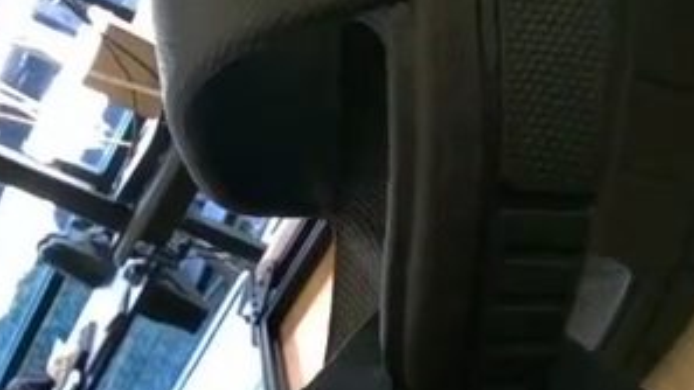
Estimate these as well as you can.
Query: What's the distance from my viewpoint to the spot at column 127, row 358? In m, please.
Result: The spot at column 127, row 358 sits 3.701 m from the camera.
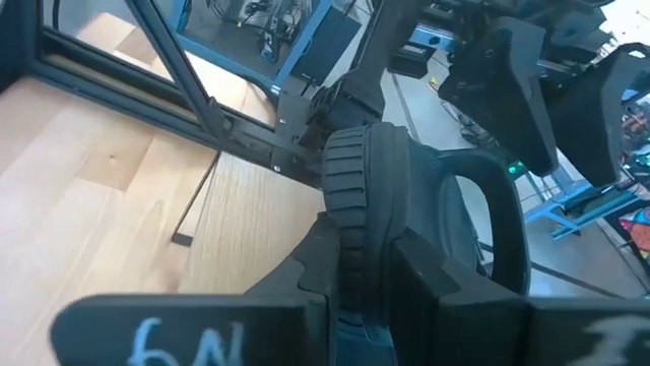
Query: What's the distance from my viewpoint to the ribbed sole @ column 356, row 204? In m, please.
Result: The ribbed sole @ column 356, row 204 sits 0.098 m from the camera.
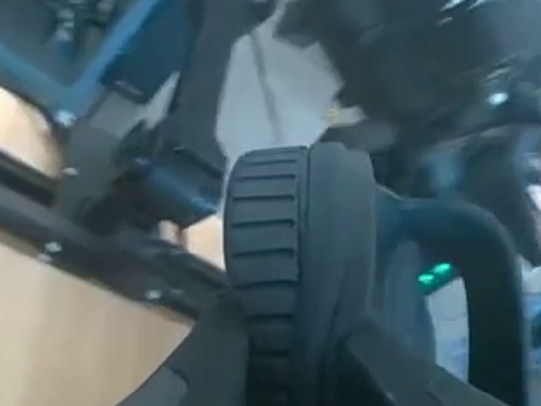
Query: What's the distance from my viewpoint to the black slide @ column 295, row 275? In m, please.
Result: The black slide @ column 295, row 275 sits 0.093 m from the camera.
